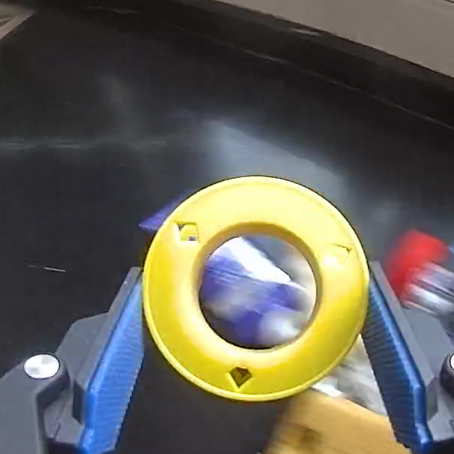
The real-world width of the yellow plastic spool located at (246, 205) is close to 0.057 m.
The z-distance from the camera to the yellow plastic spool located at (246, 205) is 0.122 m.
